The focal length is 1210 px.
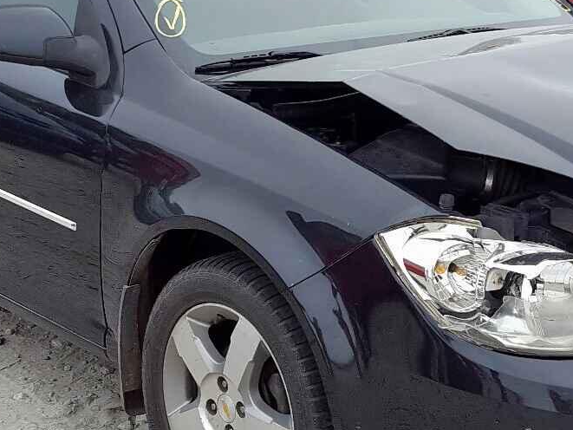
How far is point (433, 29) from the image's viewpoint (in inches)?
141

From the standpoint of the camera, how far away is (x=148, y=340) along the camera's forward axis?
3.15 m

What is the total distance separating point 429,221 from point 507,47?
30.1 inches

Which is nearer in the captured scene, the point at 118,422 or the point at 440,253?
the point at 440,253

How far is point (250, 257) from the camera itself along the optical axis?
9.26 ft

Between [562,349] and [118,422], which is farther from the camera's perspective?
[118,422]

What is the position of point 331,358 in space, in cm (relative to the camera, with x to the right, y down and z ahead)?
(10, 31, 265)

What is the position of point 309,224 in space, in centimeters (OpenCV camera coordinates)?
(5, 2, 268)

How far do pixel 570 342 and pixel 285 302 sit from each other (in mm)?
651

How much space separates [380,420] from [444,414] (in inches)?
6.1

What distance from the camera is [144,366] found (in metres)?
3.20

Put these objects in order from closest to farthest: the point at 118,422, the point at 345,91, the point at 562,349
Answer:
1. the point at 562,349
2. the point at 345,91
3. the point at 118,422

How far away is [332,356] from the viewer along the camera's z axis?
2644 millimetres

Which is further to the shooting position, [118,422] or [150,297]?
[118,422]

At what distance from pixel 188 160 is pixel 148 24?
1.61 feet

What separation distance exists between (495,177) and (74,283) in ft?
4.21

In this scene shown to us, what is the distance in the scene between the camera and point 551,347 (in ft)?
8.12

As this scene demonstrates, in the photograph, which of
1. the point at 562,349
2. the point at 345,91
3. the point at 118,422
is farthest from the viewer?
the point at 118,422

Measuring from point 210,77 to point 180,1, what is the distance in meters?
0.34

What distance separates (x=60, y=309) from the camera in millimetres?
3515

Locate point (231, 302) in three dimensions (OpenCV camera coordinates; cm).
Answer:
(-13, 20, 285)

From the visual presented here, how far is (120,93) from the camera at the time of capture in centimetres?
318

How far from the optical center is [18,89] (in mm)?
3473
